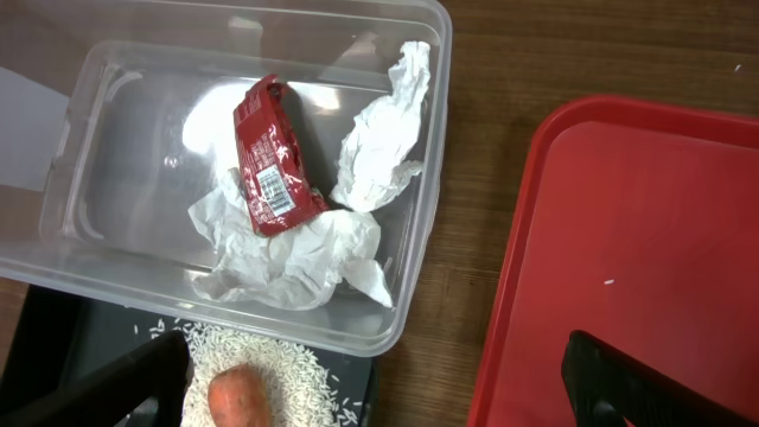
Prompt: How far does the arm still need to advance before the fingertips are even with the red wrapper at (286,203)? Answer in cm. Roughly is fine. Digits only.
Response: 17

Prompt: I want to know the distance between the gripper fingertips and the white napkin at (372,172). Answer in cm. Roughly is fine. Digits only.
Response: 17

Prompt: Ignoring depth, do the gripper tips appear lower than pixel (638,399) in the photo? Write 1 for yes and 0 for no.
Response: 0

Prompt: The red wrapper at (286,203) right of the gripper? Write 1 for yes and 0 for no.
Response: 0

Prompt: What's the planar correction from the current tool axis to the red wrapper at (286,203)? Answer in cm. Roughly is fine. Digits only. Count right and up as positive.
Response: (-6, -4)

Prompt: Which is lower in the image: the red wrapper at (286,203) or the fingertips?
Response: the fingertips

